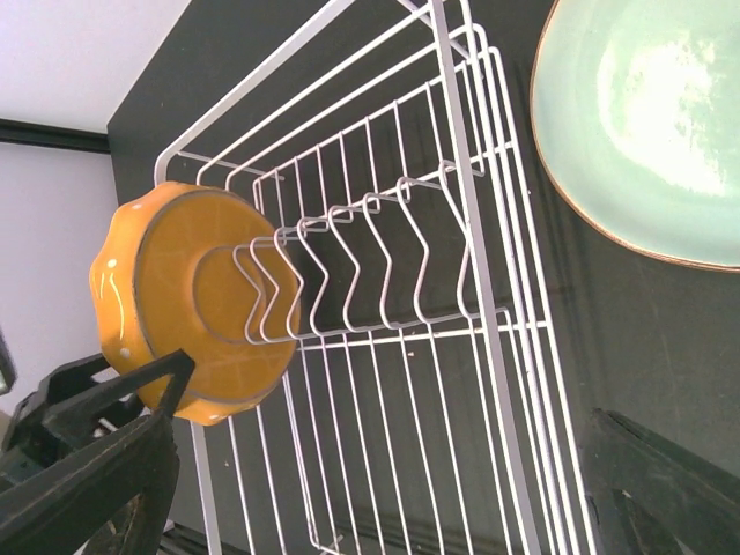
> Where along the depth axis is the surface at (x=520, y=439), counting from the camera?
about 304 mm
> Estimate the distance that separates the surface at (x=520, y=439) and the surface at (x=450, y=148).
about 209 mm
> Please tell me the depth of the surface at (x=450, y=148) as seen from the camera.
about 326 mm
> Quick one: depth of the surface at (x=682, y=349)?
about 237 mm
> Range to the surface at (x=604, y=54)?
about 243 mm
> Pick the farther one: the surface at (x=476, y=301) or the surface at (x=611, y=75).
the surface at (x=476, y=301)
> Has the surface at (x=526, y=223) got more than 200 mm of space between it and the camera?
yes
> Report the point-to-point distance between the surface at (x=526, y=223) and the surface at (x=682, y=349).
about 111 mm
